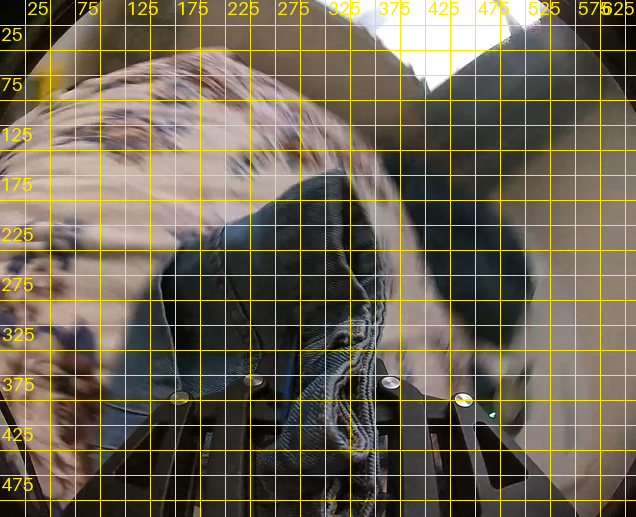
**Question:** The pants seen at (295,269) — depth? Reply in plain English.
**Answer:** I'd estimate 128 millimeters.

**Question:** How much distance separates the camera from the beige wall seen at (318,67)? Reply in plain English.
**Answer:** Estimated at 1014 millimeters.

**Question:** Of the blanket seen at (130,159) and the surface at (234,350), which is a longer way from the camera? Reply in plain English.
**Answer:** I'd go with the blanket seen at (130,159).

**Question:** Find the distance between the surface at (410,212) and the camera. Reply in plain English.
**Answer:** The depth is 915 millimeters.

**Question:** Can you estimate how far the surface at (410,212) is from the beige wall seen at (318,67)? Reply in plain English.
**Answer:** Best guess: 995 millimeters.

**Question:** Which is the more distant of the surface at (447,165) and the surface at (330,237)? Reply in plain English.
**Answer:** That's the surface at (447,165).

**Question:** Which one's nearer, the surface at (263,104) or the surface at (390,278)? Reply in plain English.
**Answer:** The surface at (390,278), by the look of it.

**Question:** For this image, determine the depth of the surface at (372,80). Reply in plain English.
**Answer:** Looks like 1056 millimeters.

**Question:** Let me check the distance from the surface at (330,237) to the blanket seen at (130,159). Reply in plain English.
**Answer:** 409 millimeters

